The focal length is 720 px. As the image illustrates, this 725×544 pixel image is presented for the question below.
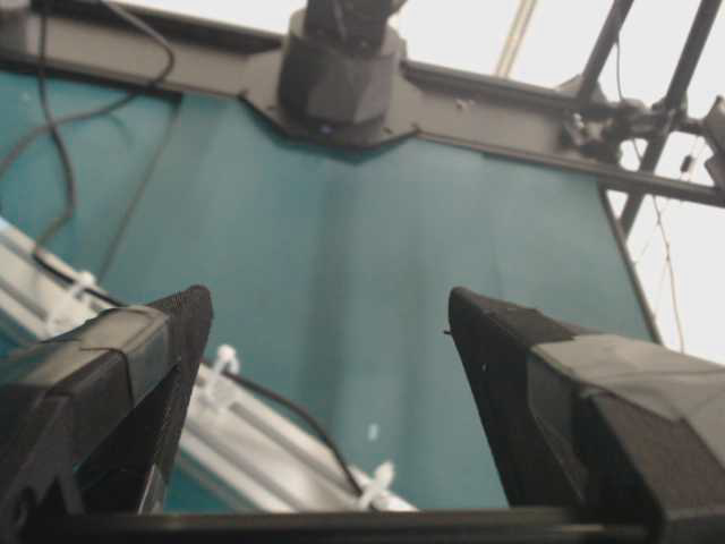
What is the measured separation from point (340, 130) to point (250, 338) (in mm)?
292

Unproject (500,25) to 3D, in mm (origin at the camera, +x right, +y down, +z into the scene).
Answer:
(294, -471, 1403)

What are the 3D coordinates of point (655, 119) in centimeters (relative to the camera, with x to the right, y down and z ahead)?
(35.9, -17.4, 84.4)

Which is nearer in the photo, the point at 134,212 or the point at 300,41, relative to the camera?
the point at 134,212

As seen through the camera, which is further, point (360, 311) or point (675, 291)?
point (675, 291)

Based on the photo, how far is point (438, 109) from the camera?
86.2 centimetres

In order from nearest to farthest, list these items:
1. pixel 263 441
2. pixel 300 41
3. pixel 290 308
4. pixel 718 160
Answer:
pixel 263 441
pixel 290 308
pixel 300 41
pixel 718 160

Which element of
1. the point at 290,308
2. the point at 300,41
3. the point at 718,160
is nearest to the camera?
the point at 290,308

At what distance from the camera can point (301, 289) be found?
0.596 m

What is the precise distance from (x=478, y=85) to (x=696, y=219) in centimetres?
30.8

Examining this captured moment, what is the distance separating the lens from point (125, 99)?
0.753m

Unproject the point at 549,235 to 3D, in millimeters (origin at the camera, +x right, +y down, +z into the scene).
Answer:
(200, -32, 719)

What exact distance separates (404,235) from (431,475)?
25.2 cm

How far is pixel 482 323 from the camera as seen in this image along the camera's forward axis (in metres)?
0.140

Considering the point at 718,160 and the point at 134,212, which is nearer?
the point at 134,212

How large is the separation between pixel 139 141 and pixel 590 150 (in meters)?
0.515

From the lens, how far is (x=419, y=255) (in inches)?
25.81

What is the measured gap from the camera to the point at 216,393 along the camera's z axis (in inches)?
18.00

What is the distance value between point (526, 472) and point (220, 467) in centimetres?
33.3

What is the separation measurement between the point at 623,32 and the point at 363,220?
1.426 feet

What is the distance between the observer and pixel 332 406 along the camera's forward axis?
1.692 ft

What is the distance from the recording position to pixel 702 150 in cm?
89.5

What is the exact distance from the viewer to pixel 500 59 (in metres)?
1.452
